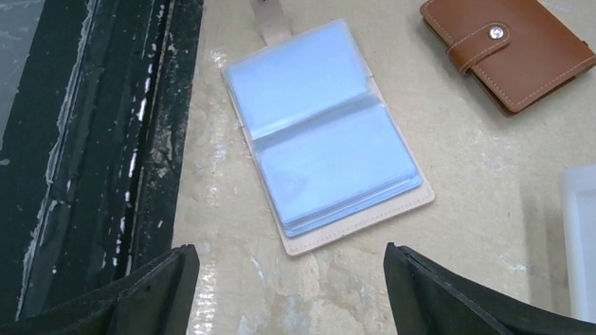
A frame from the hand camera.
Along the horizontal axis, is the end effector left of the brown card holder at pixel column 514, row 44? yes
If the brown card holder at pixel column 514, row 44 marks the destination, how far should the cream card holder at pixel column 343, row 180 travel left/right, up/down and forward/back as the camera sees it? right: 11.8 cm; up: 9.2 cm; forward: 0.5 cm
